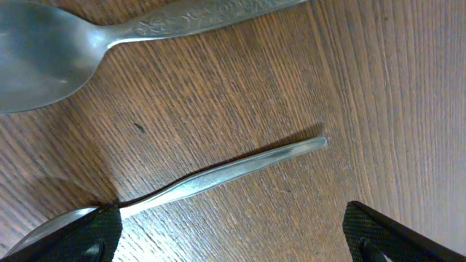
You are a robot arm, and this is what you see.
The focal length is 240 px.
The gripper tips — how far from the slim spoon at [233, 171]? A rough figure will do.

2 cm

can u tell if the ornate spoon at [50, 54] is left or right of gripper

left

